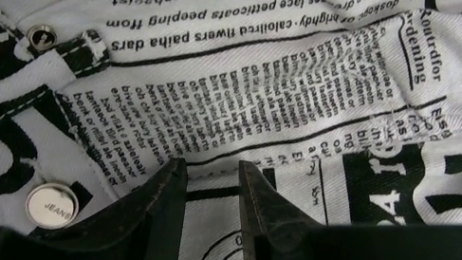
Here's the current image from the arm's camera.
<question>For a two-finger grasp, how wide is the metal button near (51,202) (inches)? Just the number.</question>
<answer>0.7</answer>
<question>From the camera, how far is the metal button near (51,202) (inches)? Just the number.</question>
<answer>5.5</answer>
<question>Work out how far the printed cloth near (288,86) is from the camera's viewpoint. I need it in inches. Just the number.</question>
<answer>5.8</answer>
